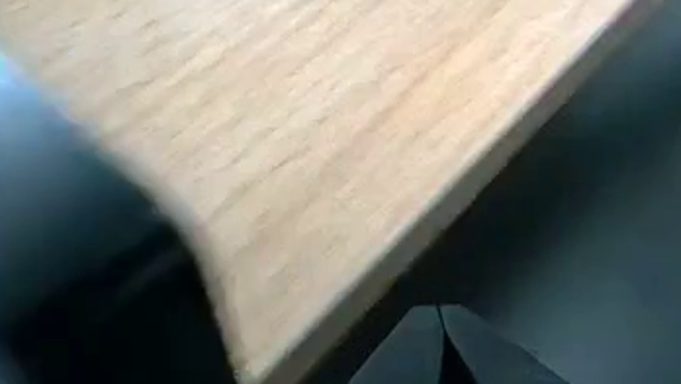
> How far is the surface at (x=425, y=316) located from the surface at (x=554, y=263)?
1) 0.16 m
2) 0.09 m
1
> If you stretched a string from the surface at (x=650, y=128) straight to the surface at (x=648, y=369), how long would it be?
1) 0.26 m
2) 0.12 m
2
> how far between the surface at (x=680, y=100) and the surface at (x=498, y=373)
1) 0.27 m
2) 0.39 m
1
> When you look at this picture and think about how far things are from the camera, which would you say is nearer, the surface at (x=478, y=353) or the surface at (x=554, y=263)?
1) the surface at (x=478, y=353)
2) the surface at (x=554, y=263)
1
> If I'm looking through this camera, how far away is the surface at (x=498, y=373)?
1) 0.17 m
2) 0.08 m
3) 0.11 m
2
